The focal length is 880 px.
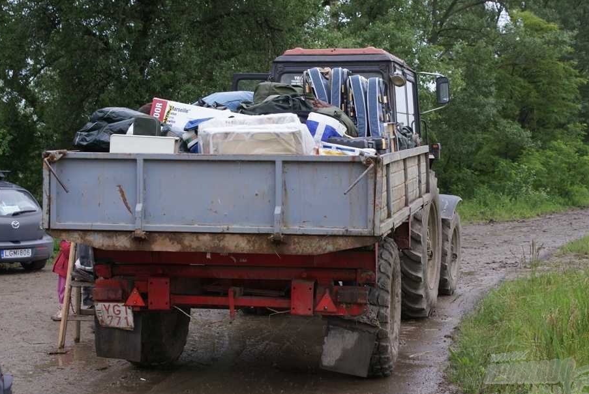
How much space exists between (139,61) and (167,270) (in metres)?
12.0

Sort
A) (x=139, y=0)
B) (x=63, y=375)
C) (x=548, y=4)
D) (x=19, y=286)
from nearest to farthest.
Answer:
(x=63, y=375) < (x=19, y=286) < (x=139, y=0) < (x=548, y=4)

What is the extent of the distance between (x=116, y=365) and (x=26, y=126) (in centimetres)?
1446

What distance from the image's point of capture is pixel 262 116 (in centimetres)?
667

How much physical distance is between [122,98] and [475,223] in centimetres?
979

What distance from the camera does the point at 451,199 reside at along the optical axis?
11747mm

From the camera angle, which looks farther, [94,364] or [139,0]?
[139,0]

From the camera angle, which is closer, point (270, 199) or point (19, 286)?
point (270, 199)

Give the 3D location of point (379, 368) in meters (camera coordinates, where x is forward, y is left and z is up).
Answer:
(6.99, -0.67, -1.36)

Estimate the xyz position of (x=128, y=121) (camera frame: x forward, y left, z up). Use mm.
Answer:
(7012, 1325, 600)

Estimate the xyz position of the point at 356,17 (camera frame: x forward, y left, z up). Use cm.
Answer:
(2322, -164, 475)

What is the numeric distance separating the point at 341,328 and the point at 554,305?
2.14 meters

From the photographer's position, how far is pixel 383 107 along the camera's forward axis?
931 cm

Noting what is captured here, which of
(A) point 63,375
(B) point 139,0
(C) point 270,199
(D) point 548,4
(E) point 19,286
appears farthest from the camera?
(D) point 548,4

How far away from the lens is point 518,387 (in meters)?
6.07

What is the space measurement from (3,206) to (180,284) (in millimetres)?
8618

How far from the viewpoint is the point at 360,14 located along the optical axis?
23.3 metres

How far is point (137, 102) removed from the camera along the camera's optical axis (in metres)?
17.9

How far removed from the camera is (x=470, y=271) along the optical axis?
13.6 m

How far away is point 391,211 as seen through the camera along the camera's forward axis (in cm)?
641

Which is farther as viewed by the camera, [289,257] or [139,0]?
[139,0]

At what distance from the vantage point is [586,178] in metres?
30.5

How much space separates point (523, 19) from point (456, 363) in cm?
2447
